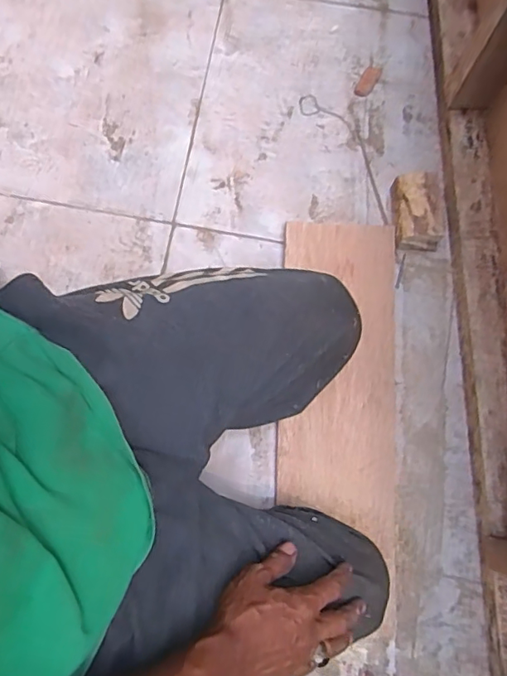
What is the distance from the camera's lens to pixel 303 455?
692mm

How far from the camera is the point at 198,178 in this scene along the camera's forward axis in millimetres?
787

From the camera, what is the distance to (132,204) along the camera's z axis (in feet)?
2.53

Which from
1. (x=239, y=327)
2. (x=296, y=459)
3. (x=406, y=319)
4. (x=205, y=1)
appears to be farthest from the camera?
(x=205, y=1)

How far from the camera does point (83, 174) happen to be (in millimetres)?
783

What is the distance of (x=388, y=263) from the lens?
2.490 feet

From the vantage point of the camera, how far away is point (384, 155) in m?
0.81

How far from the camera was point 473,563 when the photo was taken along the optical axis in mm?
691

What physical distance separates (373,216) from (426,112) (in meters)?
0.19

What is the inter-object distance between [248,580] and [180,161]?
23.14 inches

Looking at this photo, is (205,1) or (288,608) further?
(205,1)

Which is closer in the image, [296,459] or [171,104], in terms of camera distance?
[296,459]

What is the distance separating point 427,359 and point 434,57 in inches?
17.94

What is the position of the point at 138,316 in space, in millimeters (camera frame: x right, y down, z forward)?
(-103, -18, 470)

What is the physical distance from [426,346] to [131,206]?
1.495ft

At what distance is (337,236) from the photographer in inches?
29.83

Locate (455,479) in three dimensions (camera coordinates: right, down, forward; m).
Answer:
(0.259, 0.186, 0.716)

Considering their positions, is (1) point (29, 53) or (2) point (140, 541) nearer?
(2) point (140, 541)

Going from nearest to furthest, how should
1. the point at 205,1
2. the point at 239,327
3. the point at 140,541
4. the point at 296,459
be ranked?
the point at 140,541, the point at 239,327, the point at 296,459, the point at 205,1

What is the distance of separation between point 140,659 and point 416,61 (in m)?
0.86

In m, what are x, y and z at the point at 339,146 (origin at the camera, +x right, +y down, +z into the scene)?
(0.121, -0.277, 0.815)

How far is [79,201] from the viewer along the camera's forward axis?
0.77 m

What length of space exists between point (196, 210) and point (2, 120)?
32.7cm
